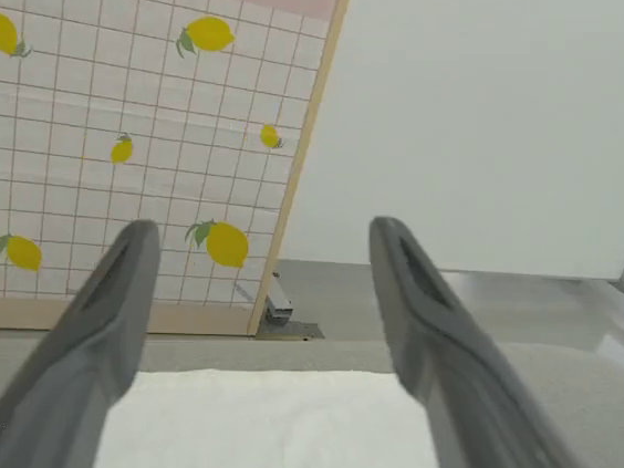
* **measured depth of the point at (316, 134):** 112.0 cm
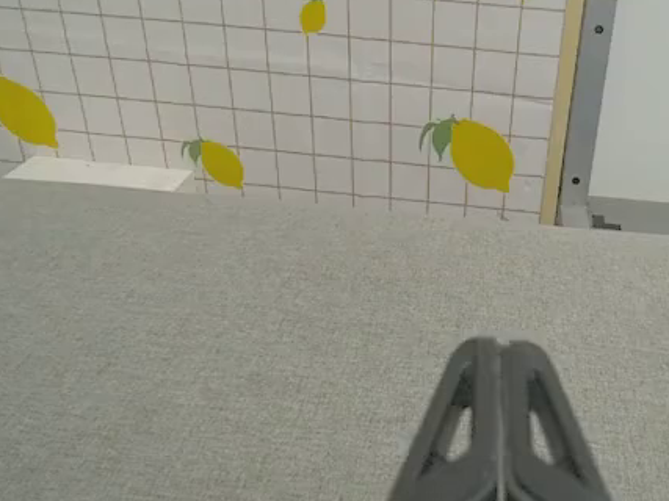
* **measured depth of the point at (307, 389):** 31.8 cm
